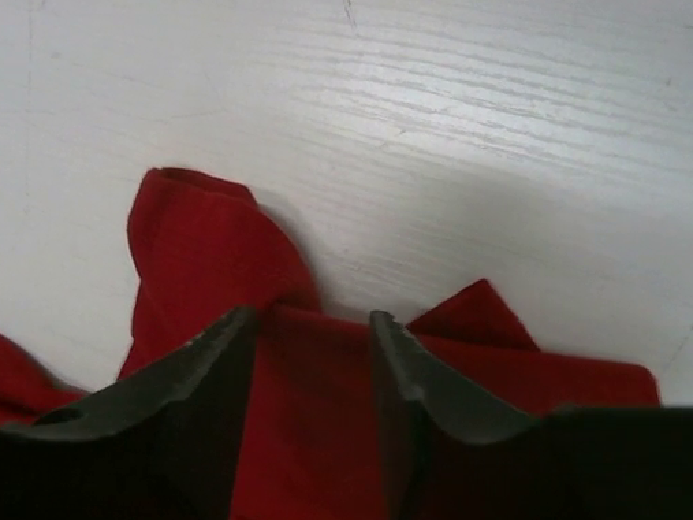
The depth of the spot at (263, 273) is 17.8cm.
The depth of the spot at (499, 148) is 16.8cm.
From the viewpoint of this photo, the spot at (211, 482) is 9.8cm away.
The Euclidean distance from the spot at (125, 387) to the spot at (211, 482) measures 2.5cm.
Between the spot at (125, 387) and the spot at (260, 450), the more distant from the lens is the spot at (260, 450).
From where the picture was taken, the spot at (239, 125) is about 18.8cm away.
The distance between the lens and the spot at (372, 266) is 18.4cm.
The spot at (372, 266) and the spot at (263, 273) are 3.7cm apart.
